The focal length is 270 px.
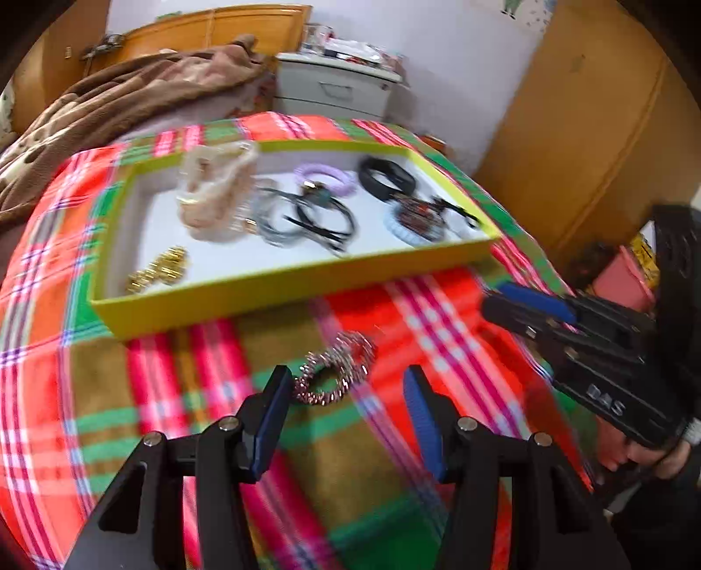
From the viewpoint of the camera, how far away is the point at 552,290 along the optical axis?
0.778 feet

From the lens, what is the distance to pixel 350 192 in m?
0.223

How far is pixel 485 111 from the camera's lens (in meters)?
0.974

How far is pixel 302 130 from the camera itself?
286 mm

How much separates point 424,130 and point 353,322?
1219 millimetres

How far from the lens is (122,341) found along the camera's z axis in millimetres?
106

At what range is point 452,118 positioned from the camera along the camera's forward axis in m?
1.040

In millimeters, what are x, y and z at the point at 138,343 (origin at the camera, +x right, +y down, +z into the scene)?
(-110, 22, 109)

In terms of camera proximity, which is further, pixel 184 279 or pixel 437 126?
pixel 437 126

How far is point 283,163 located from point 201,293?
0.166 metres

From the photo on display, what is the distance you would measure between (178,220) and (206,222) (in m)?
0.035

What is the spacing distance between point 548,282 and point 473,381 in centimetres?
19.5

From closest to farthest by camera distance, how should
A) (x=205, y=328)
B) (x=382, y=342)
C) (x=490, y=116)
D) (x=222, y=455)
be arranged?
1. (x=222, y=455)
2. (x=205, y=328)
3. (x=382, y=342)
4. (x=490, y=116)

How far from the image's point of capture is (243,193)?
0.177 metres

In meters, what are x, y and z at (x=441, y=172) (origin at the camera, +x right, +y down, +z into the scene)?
(0.126, -0.172, 0.313)

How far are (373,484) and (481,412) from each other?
7.5 cm

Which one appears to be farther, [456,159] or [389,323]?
[456,159]

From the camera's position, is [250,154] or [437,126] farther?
[437,126]

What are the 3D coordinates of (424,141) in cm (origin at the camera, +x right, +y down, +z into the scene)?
(34.1, -70.4, 100.0)

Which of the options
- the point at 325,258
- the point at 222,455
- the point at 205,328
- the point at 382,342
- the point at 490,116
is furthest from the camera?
the point at 490,116

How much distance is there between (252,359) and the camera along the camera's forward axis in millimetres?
125

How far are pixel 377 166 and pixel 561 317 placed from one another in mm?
221

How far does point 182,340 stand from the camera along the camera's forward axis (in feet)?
0.391
